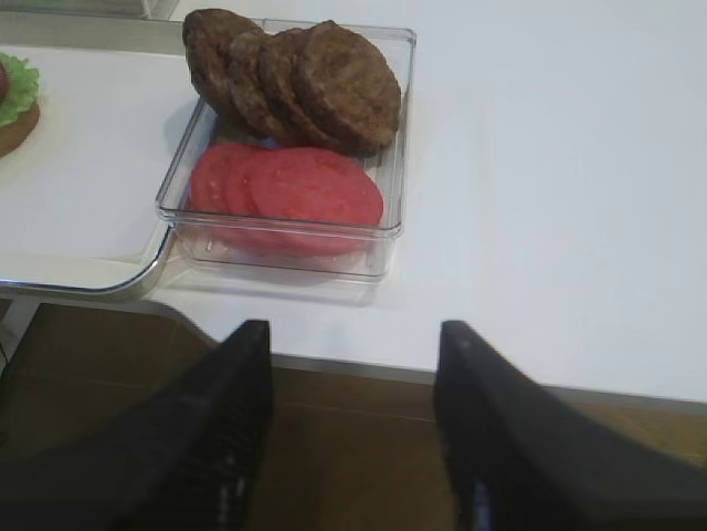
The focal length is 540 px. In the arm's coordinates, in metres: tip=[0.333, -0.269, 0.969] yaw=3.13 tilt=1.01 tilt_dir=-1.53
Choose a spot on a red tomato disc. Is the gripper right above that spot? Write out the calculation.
Red tomato disc: pixel (298, 183)
Going straight down, the gripper lands at: (376, 521)
Error right in the image ≈ -0.041 m
Error up in the image ≈ 0.176 m
Image right, in the arm's axes = (cos(yaw), sin(yaw)) = (cos(3.13), sin(3.13)) = (-1.000, 0.012)
Image up, in the arm's axes = (-sin(yaw), cos(yaw)) = (-0.012, -1.000)
Move = error right * image right + error up * image up = -0.041 * (-1.000, 0.012) + 0.176 * (-0.012, -1.000) = (0.039, -0.176) m
Target = tip + move = (0.333, -0.269) + (0.039, -0.176) = (0.372, -0.445) m
Distance to move = sqrt(0.039^2 + (-0.176)^2) = 0.180 m
Lined up (within 0.02 m)? 0.180 >= 0.02, so no
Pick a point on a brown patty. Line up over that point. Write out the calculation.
Brown patty: pixel (345, 83)
Going straight down, the gripper lands at: (376, 521)
Error right in the image ≈ -0.014 m
Error up in the image ≈ 0.252 m
Image right, in the arm's axes = (cos(yaw), sin(yaw)) = (cos(3.13), sin(3.13)) = (-1.000, 0.012)
Image up, in the arm's axes = (-sin(yaw), cos(yaw)) = (-0.012, -1.000)
Move = error right * image right + error up * image up = -0.014 * (-1.000, 0.012) + 0.252 * (-0.012, -1.000) = (0.011, -0.252) m
Target = tip + move = (0.333, -0.269) + (0.011, -0.252) = (0.344, -0.521) m
Distance to move = sqrt(0.011^2 + (-0.252)^2) = 0.252 m
Already lined up (within 0.02 m)? 0.252 >= 0.02, so no
